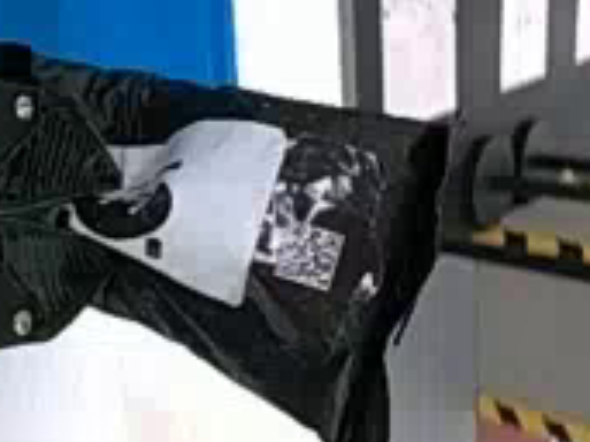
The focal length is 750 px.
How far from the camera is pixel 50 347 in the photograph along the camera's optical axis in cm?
36.3

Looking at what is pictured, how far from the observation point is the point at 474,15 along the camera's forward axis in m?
2.259

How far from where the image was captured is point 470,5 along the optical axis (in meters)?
2.235

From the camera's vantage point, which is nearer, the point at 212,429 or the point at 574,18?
the point at 212,429

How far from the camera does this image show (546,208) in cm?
266.5

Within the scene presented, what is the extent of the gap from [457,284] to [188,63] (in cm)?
220.5

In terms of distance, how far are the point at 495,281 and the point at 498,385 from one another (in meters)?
0.389

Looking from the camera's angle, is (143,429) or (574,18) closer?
(143,429)

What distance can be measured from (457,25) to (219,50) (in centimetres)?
199.7

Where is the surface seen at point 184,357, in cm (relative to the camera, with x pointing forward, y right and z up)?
(43.4, -6.2, -7.8)

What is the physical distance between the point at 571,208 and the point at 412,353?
0.865 metres

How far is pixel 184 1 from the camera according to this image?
12.19 inches

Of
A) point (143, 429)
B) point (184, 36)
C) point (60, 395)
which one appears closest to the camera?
point (184, 36)

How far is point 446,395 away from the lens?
252.0 cm

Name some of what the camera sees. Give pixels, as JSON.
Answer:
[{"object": "black packet", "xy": [343, 246]}]

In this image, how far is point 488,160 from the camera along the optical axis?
243.6 centimetres

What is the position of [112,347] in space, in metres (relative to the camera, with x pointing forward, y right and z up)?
(0.392, -0.093, -0.065)

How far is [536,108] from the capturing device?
278.0cm
